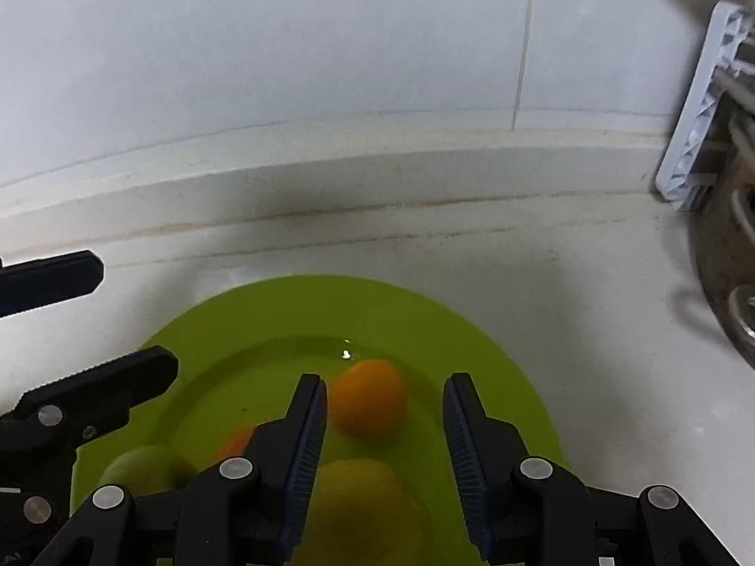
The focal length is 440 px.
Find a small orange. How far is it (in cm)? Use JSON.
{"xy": [368, 399], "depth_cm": 17.1}
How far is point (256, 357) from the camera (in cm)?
20.9
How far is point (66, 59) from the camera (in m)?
0.190
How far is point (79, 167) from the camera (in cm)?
24.8
